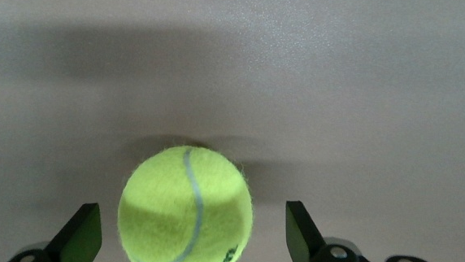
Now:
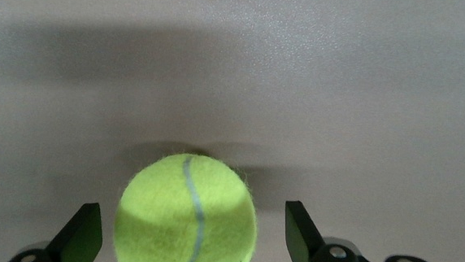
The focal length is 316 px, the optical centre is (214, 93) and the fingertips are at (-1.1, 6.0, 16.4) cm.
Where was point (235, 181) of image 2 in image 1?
[232, 170]
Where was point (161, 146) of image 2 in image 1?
[162, 139]
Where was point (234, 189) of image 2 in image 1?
[231, 178]
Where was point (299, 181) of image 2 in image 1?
[294, 173]
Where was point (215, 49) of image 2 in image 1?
[213, 47]
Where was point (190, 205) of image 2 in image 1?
[190, 192]
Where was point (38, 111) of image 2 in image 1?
[46, 107]
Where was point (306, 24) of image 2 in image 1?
[300, 23]
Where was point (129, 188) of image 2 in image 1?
[133, 177]
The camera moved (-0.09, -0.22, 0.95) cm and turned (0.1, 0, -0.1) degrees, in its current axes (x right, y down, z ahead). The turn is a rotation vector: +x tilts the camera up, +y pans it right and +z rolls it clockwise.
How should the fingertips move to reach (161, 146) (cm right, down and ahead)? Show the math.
Match in image 1: (162, 139)
Lens distortion: small
Without the rotation = (162, 139) rotated by (-0.1, 0, 0.1) degrees = (162, 139)
Disparity in y = 139 − 146 = -7 px, too small to triangulate
Estimated depth ≈ 18.0 cm
Right of the camera = (x − centre x) × depth ÷ focal length = (161 − 214) × 18.0 ÷ 316 = -3.0 cm
Down from the camera = (y − centre y) × depth ÷ focal length = (146 − 93) × 18.0 ÷ 316 = 3.0 cm
Offset = (right, down, depth) − fingertips = (-3.0, 3.0, 18.0) − (-1.1, 6.0, 16.4) = (-1.9, -3.0, 1.6) cm
Is that point where the fingertips would close? no
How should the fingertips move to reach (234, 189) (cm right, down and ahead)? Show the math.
Match in image 1: (231, 178)
Lens distortion: small
Without the rotation = (231, 178) rotated by (-0.1, 0, 0.1) degrees = (231, 179)
Disparity in y = 179 − 189 = -10 px
Pixels from centre = 179 − 93 = 86 px
Depth = (focal length × move down − pixels from centre × move ahead) ÷ disparity = (316 × (-0.22) − 86 × 0.95) ÷ (-10) = (-69.52 − 81.7) ÷ (-10) = -151.22 ÷ (-10) = 15.1 cm
Right of the camera = (x − centre x) × depth ÷ focal length = (234 − 214) × 15.1 ÷ 316 = 1.0 cm
Down from the camera = (y − centre y) × depth ÷ focal length = (189 − 93) × 15.1 ÷ 316 = 4.6 cm
Offset = (right, down, depth) − fingertips = (1.0, 4.6, 15.1) − (-1.1, 6.0, 16.4) = (2.1, -1.4, -1.3) cm
Is that point where the fingertips would close? maybe
